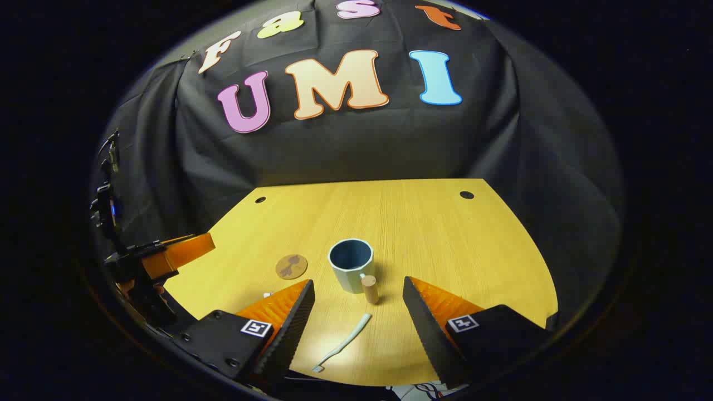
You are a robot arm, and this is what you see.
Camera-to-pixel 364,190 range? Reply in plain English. Maybe 683 millimetres.
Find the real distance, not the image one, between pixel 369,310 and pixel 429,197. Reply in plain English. I get 452 millimetres.
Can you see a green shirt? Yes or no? no
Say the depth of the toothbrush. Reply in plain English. It's roughly 236 millimetres from the lens.
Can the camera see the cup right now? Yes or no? yes
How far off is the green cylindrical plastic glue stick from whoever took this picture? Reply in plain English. I can't tell, because I don't see any green cylindrical plastic glue stick.
